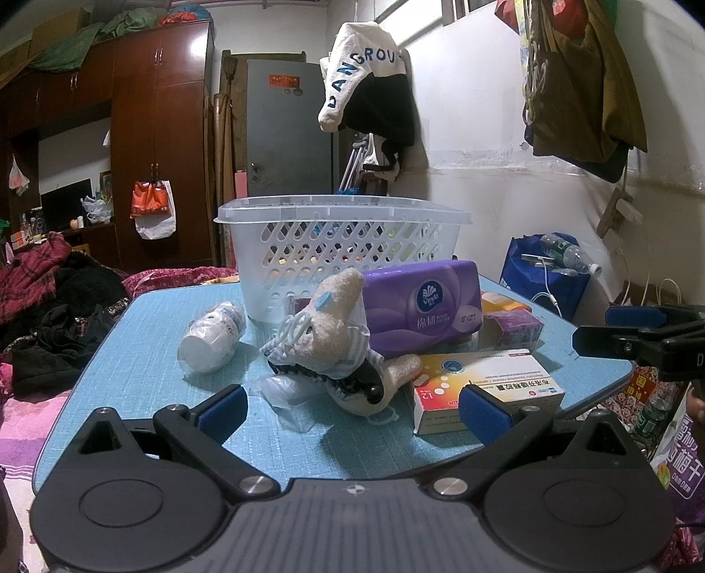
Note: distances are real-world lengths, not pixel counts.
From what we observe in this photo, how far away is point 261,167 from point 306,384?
2.660 meters

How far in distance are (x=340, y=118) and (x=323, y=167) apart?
1.530 m

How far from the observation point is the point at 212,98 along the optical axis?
2.103 meters

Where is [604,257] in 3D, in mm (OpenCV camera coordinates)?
(625, -138, 635)

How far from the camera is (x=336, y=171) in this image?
8.846ft

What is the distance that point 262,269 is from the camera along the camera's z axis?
333mm

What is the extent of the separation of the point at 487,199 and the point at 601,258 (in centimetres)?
48.6

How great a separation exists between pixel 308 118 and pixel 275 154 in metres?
0.422

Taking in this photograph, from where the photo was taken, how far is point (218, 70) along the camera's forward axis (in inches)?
83.63

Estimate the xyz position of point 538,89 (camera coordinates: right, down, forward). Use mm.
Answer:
(356, -430, 447)

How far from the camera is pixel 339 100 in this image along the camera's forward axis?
113.9cm

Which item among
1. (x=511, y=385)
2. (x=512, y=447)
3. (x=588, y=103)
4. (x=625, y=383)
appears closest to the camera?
(x=512, y=447)

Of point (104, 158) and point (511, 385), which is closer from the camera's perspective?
point (511, 385)

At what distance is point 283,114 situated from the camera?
2.326m

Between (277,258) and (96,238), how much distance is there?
2531 millimetres

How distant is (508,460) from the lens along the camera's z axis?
66mm

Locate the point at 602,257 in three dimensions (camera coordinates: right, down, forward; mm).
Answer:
(624, -140, 641)

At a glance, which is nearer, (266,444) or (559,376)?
(266,444)

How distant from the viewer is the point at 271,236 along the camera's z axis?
1.027 ft

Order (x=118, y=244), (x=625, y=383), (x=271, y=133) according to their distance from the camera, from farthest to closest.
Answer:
(x=271, y=133) → (x=118, y=244) → (x=625, y=383)

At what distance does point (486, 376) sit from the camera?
233mm

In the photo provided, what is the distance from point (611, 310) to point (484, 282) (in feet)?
1.047

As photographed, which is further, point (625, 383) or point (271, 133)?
point (271, 133)
